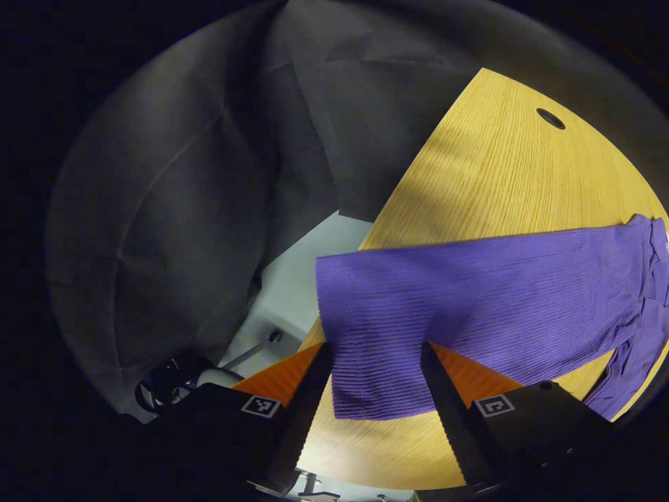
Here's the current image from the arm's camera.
- depth of point 331,354 (cm): 14.0
- d(point 410,270, the table at 501,181) (cm): 13.8
- the table at 501,181 depth from viewpoint (cm): 15.9
- point 362,223 camera depth (cm): 107.9
- distance camera to point 410,270 (cm): 15.1
- point 442,263 camera depth (cm): 14.8
